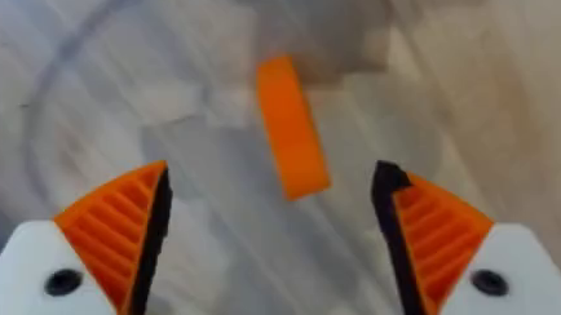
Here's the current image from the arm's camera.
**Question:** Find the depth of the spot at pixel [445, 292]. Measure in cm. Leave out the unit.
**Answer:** 15.7

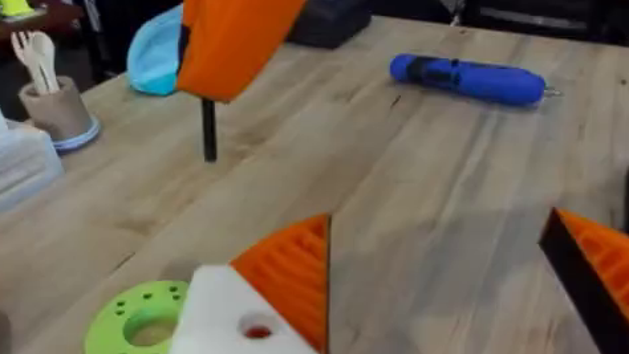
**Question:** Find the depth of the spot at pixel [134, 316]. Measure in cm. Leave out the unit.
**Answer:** 34.4

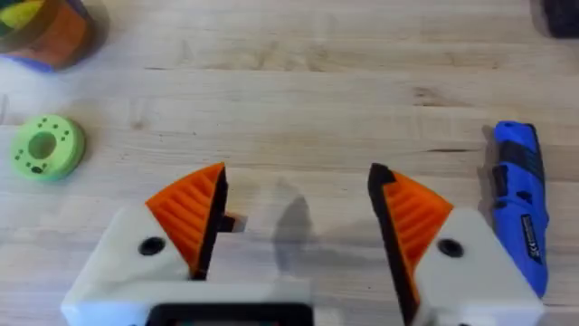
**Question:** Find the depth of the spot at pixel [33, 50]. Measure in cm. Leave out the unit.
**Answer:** 40.7

